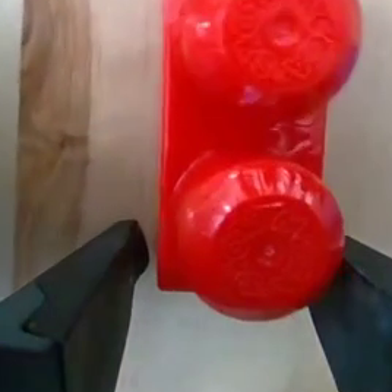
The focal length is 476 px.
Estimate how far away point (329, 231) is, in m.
0.073
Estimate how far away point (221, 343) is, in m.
0.110
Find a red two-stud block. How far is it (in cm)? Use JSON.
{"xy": [256, 138], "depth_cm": 8.1}
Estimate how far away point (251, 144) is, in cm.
8.1
